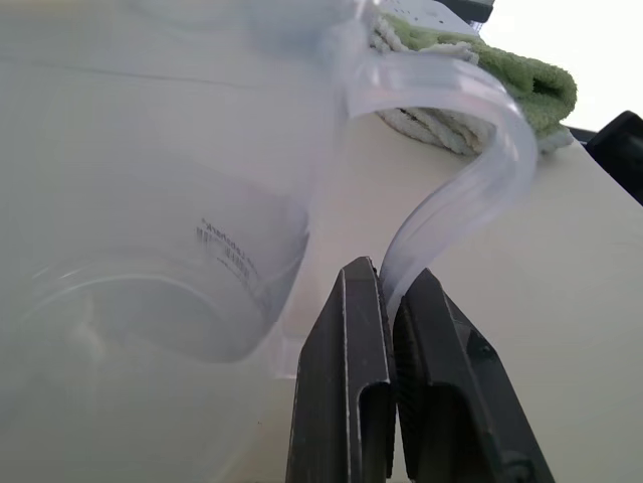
For the spot at pixel (404, 117) and the spot at pixel (169, 294), whose distance to the camera is larger?
Options: the spot at pixel (404, 117) | the spot at pixel (169, 294)
Answer:
the spot at pixel (404, 117)
How far are the spot at pixel (559, 167) and the spot at pixel (109, 285) from each other?
Options: 28.4cm | 18.5cm
Answer:
28.4cm
which is deeper the spot at pixel (467, 329) or the spot at pixel (171, 275)
Options: the spot at pixel (171, 275) | the spot at pixel (467, 329)
Answer:
the spot at pixel (171, 275)
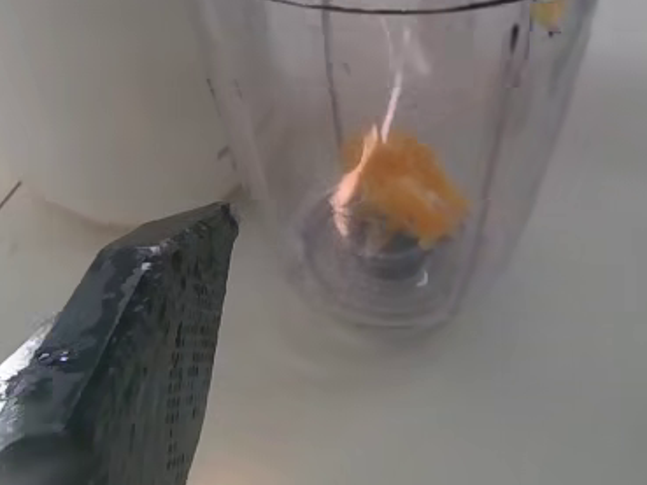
For the spot at pixel (37, 251) and the spot at pixel (4, 14), whose distance to the camera is larger?
Options: the spot at pixel (37, 251) | the spot at pixel (4, 14)
Answer:
the spot at pixel (37, 251)
How far are the spot at pixel (4, 14) and the spot at pixel (78, 303) from each other?
Options: 21.8cm | 15.6cm | 42.9cm | 30.6cm
Answer:
21.8cm
which is deeper the spot at pixel (78, 303) or the spot at pixel (209, 309)
Options: the spot at pixel (78, 303) | the spot at pixel (209, 309)
Answer:
the spot at pixel (209, 309)
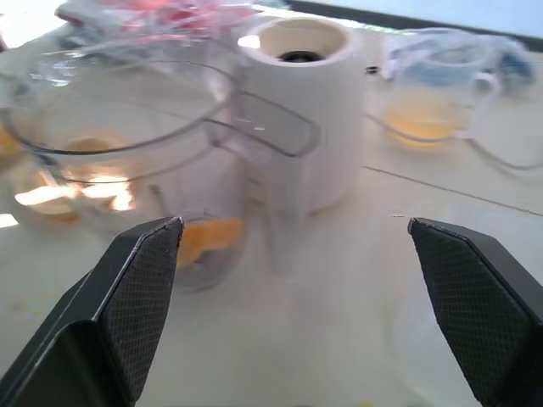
For the spot at pixel (124, 269) and the spot at pixel (174, 264), whose distance to the camera is larger?
Options: the spot at pixel (174, 264) | the spot at pixel (124, 269)
Answer:
the spot at pixel (174, 264)
How far are the spot at pixel (135, 275) and the spot at pixel (135, 19) from each other?
Options: 38.7cm | 98.1cm | 24.3cm | 61.6cm
Answer:
61.6cm
which is deeper the spot at pixel (135, 275) or the spot at pixel (179, 233)
Options: the spot at pixel (135, 275) | the spot at pixel (179, 233)
Answer:
the spot at pixel (179, 233)
